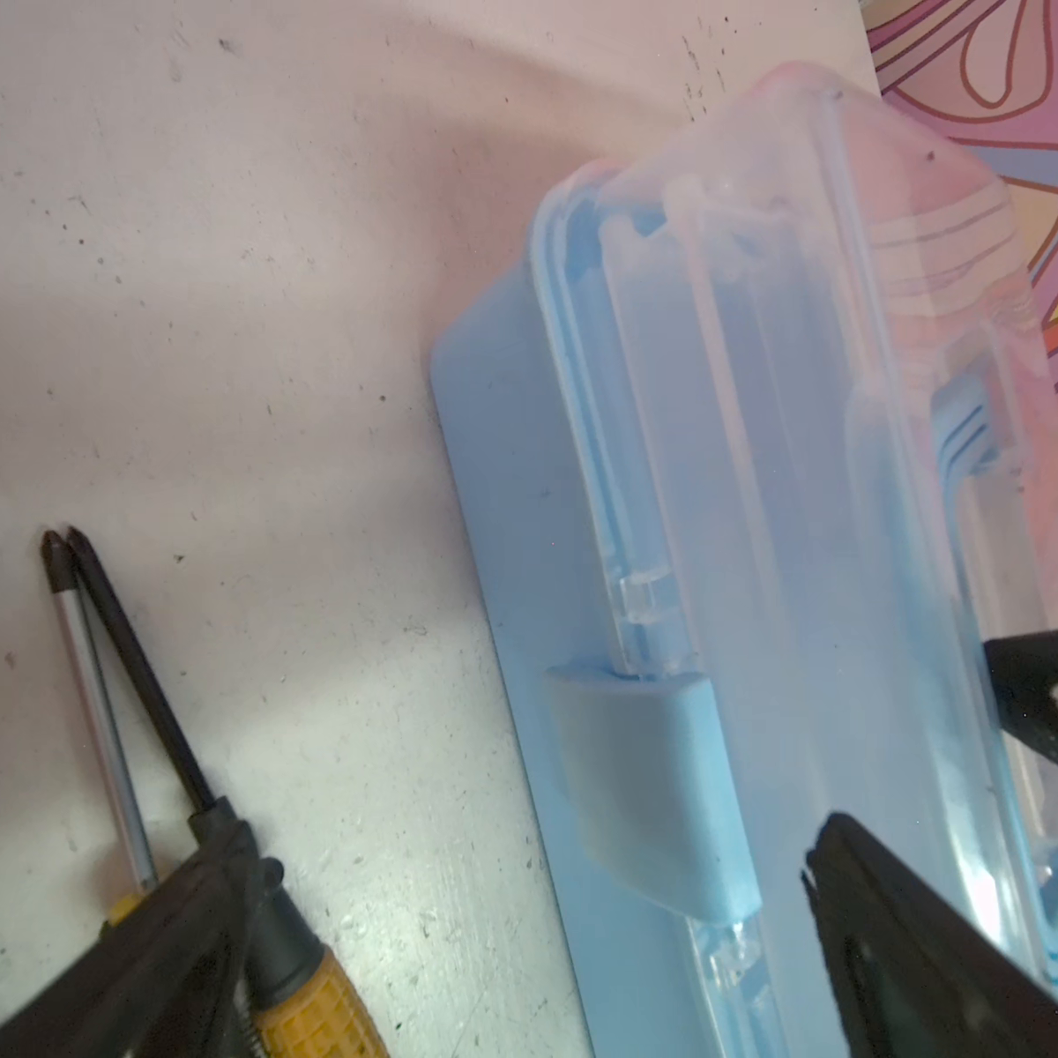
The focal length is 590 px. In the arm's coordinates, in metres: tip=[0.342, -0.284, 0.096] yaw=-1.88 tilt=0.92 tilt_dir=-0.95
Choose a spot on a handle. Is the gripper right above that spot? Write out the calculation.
Handle: at (317, 1026)
Going straight down, the gripper lands at: (332, 784)
Offset right in the picture ~ -0.007 m
Offset up in the picture ~ -0.045 m
Picture right, in the arm's axes = (cos(yaw), sin(yaw)) = (cos(-1.88), sin(-1.88)) = (-0.304, -0.953)
Picture up, in the arm's axes = (-sin(yaw), cos(yaw)) = (0.953, -0.304)
Move = offset right * picture right + offset up * picture up = -0.007 * (-0.304, -0.953) + (-0.045) * (0.953, -0.304) = (-0.041, 0.020) m
Goal = tip + move = (0.342, -0.284) + (-0.041, 0.020) = (0.301, -0.264) m
Length of the move = sqrt((-0.041)**2 + 0.020**2) = 0.046 m
Lined up (within 0.02 m)? 0.046 >= 0.02, so no
